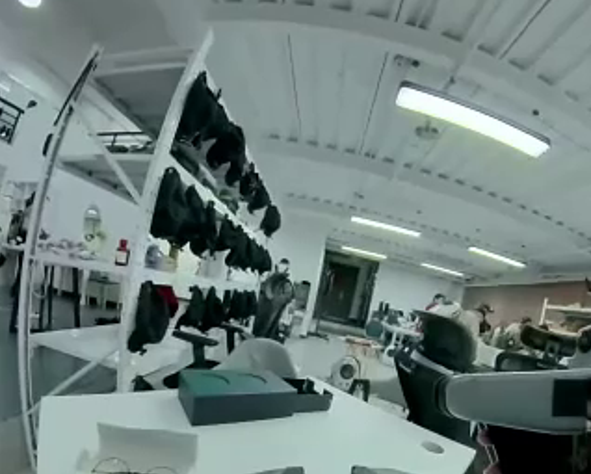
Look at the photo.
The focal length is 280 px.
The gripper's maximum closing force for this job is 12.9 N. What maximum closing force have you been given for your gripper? 12.9 N
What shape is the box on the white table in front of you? It is a flat rectangular box.
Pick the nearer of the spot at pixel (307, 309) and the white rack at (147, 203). white rack at (147, 203)
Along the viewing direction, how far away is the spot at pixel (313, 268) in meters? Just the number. 4.66
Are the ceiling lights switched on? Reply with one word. Yes
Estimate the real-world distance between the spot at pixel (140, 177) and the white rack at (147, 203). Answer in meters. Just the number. 0.36
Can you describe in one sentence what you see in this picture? A workshop-like room with a white metal rack hung with rows of dark bags or similar items, a white table holding a dark green box, office chairs, and long ceiling lights.
